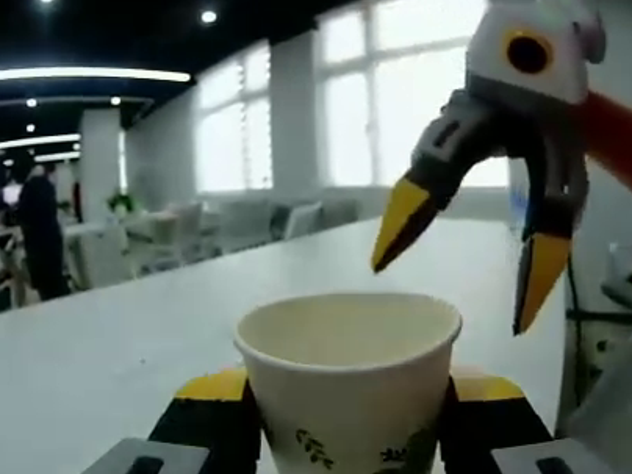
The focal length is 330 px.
The range from the camera to the point at (255, 174) is 3.68 m.
Going straight from the white paper cup at (349, 335) to the point at (102, 88) covers 5.76 m.
From where the picture was taken, the white paper cup at (349, 335) is about 0.11 m away.
The depth at the point at (362, 227) is 1.80 m.
